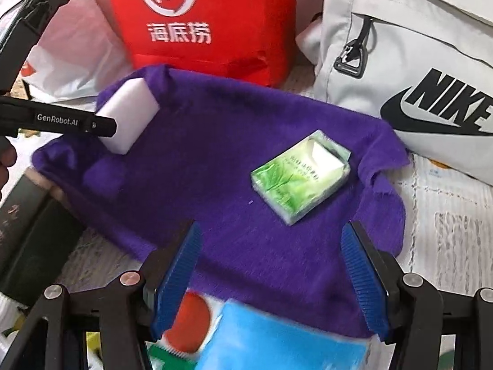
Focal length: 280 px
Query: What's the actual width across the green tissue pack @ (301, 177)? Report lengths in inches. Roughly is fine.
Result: 2in
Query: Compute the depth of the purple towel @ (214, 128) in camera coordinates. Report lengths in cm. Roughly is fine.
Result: 31cm
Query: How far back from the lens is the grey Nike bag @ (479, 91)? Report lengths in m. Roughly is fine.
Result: 0.20m
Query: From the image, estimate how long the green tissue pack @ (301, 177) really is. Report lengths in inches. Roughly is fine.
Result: 3in
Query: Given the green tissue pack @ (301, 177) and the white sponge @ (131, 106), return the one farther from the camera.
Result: The white sponge
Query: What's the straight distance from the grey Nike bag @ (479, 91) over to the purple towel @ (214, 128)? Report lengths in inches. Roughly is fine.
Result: 11in
